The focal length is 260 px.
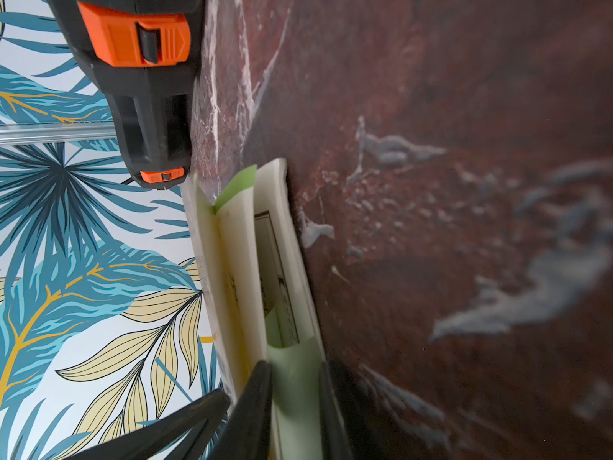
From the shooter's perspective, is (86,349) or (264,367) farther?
(86,349)

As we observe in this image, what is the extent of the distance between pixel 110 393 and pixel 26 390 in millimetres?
160

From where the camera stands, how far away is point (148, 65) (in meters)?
0.16

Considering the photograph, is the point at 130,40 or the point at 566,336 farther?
the point at 130,40

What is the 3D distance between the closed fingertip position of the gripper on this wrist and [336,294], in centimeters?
3.3

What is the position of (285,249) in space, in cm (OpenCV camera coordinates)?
(-0.9, 0.7, 10.4)

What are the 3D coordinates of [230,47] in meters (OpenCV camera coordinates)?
(-0.040, -0.089, 0.132)

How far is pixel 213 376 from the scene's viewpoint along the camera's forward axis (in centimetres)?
70.8

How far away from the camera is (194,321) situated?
2.322ft

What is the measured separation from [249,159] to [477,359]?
0.408 feet

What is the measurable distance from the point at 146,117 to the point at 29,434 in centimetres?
74.5

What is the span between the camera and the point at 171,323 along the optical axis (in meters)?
0.68

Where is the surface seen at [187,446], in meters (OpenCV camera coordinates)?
(-0.068, 0.115, 0.145)

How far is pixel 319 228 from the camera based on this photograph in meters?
0.09

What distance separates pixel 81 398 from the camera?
1.890 ft

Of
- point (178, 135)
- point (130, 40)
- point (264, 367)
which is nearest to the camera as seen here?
point (264, 367)

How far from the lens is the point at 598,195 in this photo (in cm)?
3.3

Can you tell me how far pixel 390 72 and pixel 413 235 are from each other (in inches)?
1.25

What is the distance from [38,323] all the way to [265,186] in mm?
780

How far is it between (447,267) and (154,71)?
8.26 inches

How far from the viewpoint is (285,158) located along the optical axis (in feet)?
0.33

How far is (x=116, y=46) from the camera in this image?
0.470ft

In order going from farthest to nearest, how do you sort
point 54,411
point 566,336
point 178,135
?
1. point 54,411
2. point 178,135
3. point 566,336

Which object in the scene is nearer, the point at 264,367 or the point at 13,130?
the point at 264,367

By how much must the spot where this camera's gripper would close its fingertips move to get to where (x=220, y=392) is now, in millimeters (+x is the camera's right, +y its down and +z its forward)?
(-47, 40, 55)

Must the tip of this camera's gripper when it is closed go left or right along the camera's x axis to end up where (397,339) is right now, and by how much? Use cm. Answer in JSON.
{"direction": "right", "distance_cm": 2.7}

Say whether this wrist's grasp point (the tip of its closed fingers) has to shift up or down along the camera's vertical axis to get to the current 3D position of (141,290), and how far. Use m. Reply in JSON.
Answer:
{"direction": "down", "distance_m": 0.100}
